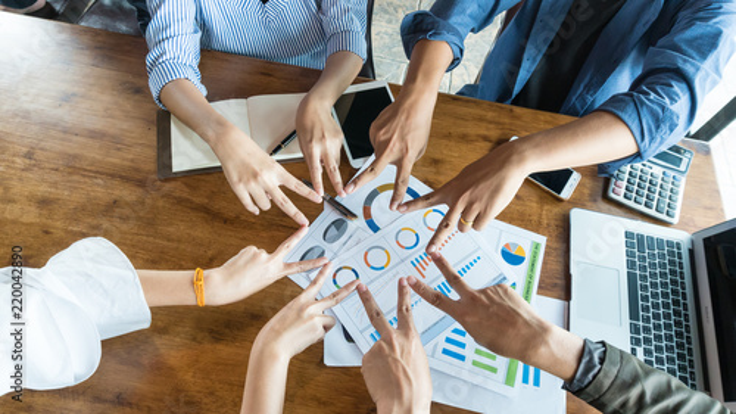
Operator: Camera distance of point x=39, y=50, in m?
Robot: 0.732
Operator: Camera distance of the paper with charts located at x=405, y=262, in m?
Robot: 0.633
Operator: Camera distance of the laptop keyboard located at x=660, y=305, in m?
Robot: 0.620
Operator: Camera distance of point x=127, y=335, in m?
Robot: 0.575
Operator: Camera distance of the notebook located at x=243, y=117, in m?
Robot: 0.710
